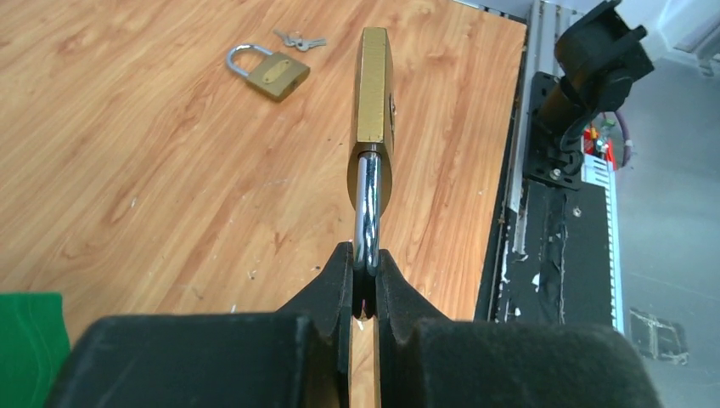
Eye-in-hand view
Relative to the camera, point x=688, y=32 sits at a depth of 343 mm.
Point x=166, y=53 sits 463 mm from the camera.
The z-distance from the camera to point x=233, y=93 is 445 mm.
